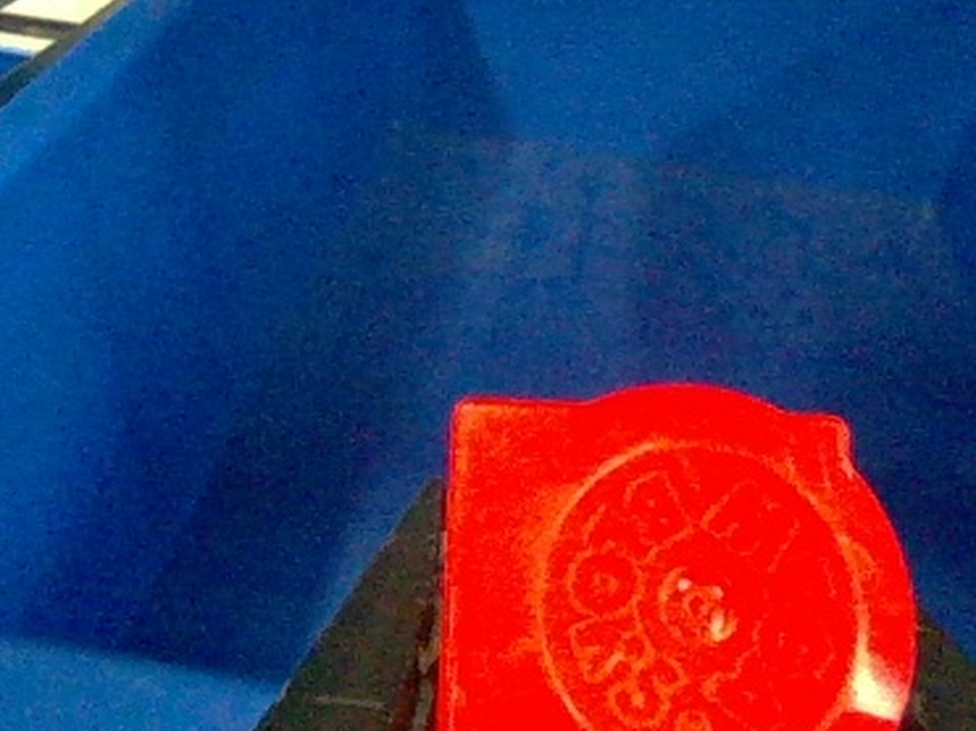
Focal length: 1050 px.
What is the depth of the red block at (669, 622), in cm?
6.8
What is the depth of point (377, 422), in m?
0.42
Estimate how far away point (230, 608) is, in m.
0.34
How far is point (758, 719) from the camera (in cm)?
6.4
